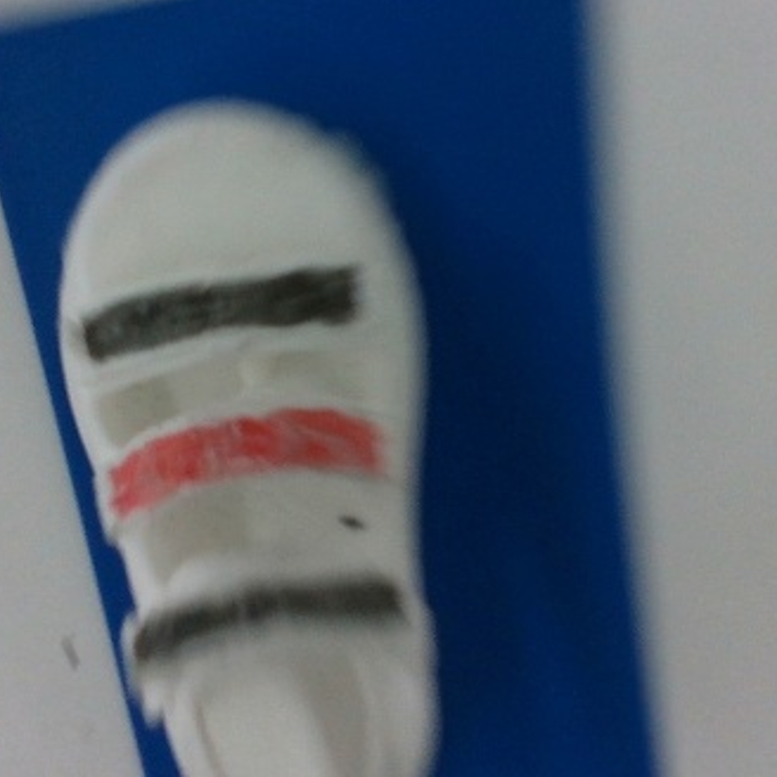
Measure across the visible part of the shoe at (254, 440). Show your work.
Physical span ≈ 6.4 cm
Edges: (86, 446), (420, 436)
Span in the image = sqrt((420 - 86)^2 + (446 - 436)^2) = 334 px
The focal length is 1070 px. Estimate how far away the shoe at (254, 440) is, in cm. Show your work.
Distance = focal length * physical span / span in the image = 1070 * 6.4 / 334 = 20.5 cm
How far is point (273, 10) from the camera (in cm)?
20.2
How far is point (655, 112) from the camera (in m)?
0.207
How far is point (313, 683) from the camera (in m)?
0.185
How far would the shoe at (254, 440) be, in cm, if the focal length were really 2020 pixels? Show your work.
Distance = focal length * physical span / span in the image = 2020 * 6.4 / 334 = 38.7 cm
